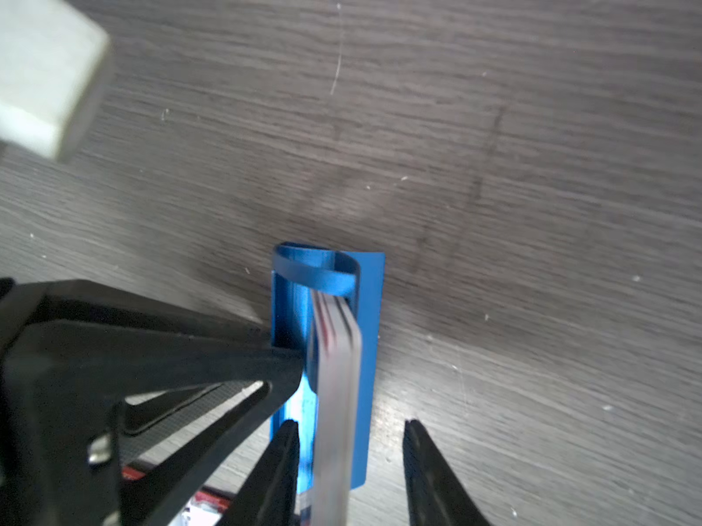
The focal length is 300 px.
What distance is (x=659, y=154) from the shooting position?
95 millimetres

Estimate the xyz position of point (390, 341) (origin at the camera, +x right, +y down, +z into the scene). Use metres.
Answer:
(0.017, 0.032, 0.127)

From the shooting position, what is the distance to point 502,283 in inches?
4.42

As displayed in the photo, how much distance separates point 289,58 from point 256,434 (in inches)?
6.50

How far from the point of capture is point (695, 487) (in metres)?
0.106

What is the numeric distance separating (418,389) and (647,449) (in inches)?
3.34

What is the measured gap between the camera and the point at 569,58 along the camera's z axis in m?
0.097

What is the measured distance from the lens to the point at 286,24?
0.118 m

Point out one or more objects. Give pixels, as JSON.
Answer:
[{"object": "blue rack", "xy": [370, 341]}]

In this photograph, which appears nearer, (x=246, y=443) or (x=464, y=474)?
(x=464, y=474)

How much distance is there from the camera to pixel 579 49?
0.314 ft

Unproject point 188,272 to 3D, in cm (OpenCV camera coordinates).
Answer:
(-8.0, 0.4, 14.7)

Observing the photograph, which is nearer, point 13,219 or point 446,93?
point 446,93

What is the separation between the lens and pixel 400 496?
13.7cm

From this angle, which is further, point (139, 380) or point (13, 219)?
point (13, 219)

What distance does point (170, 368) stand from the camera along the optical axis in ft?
0.265

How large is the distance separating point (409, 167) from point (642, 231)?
3.22 inches

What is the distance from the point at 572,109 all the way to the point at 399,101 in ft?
0.192
